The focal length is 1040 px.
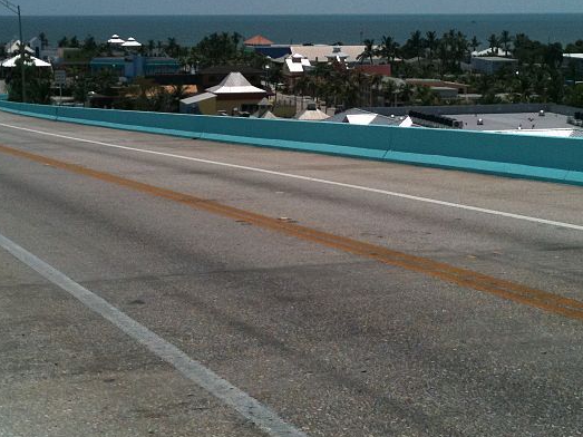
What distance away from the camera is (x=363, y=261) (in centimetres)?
1070

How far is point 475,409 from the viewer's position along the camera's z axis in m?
6.25

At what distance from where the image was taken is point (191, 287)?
9.71 meters

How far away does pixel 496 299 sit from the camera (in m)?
8.88

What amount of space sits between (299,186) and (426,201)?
301cm

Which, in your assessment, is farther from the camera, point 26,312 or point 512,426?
point 26,312

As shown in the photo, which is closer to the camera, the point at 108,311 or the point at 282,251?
the point at 108,311

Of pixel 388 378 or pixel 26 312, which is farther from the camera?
pixel 26 312

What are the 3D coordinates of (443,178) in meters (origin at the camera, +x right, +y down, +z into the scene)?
(2.62, -0.68, 17.96)

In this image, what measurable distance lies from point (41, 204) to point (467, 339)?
958cm

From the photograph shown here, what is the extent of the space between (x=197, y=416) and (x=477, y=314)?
2.98 meters

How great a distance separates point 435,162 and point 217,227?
7.76 meters

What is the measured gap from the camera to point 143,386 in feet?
22.4

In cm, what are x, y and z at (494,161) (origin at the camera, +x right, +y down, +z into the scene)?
(368, -104, 1877)

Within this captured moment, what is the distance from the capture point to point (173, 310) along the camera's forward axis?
29.0 ft

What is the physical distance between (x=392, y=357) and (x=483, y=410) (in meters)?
1.19

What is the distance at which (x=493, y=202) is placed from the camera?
1468 cm

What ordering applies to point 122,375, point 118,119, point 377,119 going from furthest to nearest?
point 377,119, point 118,119, point 122,375

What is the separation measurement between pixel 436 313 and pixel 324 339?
3.75 ft

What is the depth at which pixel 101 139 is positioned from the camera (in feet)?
104

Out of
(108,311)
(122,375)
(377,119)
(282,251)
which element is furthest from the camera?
(377,119)

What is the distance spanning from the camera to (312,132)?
2507cm

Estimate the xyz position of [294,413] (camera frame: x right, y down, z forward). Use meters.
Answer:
(0.02, 1.15, 6.26)
